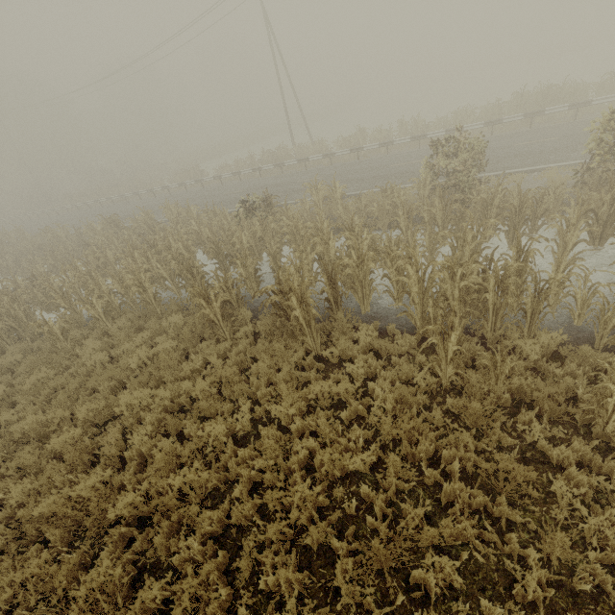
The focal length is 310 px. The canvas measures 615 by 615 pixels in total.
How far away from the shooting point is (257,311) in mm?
9242

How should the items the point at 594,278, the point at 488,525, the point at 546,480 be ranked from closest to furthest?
the point at 488,525, the point at 546,480, the point at 594,278

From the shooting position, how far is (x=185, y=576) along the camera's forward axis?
412 cm

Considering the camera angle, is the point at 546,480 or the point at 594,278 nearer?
the point at 546,480

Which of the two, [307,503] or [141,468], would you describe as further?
[141,468]

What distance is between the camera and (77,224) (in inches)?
1052

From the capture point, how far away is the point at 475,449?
4.63 metres

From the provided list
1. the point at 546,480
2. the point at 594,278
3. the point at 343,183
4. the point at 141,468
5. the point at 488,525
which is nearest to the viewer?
the point at 488,525

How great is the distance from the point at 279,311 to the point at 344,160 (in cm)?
1911

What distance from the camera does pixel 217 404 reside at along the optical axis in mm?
6195

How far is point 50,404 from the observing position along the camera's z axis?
7844 millimetres

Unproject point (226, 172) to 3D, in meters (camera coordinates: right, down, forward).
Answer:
(-7.30, -12.14, 27.66)

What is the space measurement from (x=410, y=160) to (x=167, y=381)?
54.9 feet

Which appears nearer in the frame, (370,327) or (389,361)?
(389,361)

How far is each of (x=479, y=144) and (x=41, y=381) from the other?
14813mm

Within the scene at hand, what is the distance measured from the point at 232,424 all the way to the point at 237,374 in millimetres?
1347

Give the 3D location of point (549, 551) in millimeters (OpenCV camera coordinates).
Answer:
(2711, 2732, 3449)

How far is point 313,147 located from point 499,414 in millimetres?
25096

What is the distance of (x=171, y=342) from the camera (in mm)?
8234

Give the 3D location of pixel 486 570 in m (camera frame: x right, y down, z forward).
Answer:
(2.07, 3.03, 3.54)
